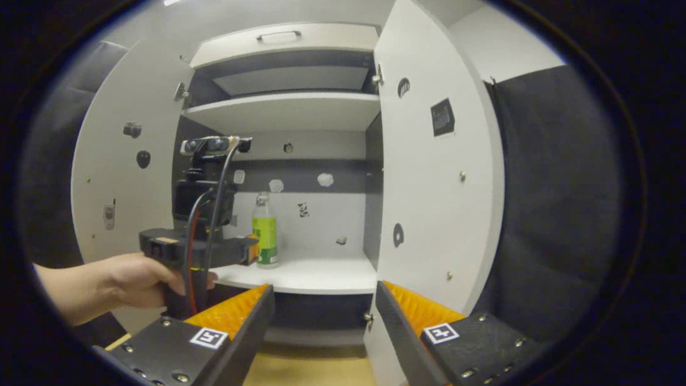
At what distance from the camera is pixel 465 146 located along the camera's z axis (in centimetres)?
14.5

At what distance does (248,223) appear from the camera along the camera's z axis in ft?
2.124

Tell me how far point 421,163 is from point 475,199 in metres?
0.105

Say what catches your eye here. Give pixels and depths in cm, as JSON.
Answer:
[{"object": "bottle", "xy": [263, 230], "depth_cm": 46.3}]

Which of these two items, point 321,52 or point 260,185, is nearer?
point 321,52

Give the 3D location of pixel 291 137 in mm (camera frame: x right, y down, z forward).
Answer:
(-170, -217, 643)

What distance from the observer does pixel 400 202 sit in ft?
0.979

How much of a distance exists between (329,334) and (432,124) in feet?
1.776

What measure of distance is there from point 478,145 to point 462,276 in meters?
0.121

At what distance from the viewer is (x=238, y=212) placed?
641 millimetres

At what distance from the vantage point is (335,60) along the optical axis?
16.48 inches

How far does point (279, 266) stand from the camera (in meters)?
0.497

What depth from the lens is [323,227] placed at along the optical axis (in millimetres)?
670

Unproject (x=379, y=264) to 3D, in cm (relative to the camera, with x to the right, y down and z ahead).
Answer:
(7.7, 16.2, 37.9)

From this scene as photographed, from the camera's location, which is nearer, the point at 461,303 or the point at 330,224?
the point at 461,303

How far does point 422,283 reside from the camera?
0.201 meters

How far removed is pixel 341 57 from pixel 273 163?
440 millimetres

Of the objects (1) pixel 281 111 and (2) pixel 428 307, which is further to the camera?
(1) pixel 281 111
